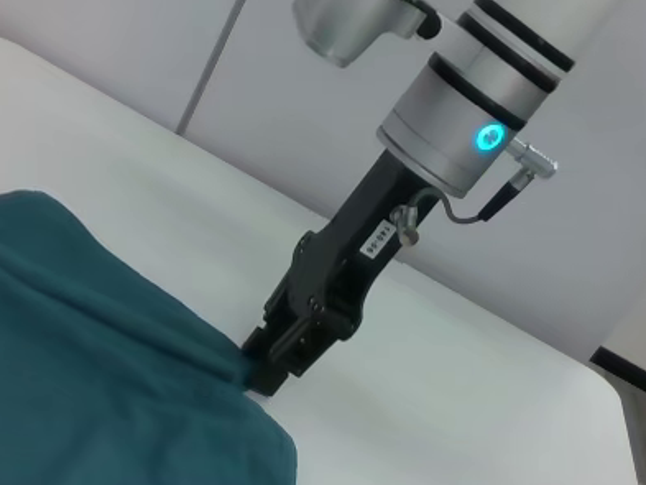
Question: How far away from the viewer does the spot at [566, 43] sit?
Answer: Roughly 41.9 centimeters from the viewpoint.

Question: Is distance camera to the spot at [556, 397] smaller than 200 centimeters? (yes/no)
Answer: yes

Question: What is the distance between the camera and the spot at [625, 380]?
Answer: Close to 272.5 centimeters.

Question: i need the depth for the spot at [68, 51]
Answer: About 80.6 centimeters.

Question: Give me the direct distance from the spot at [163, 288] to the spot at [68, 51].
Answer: That's roughly 31.0 centimeters.

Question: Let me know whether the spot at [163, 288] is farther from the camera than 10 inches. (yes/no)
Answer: yes

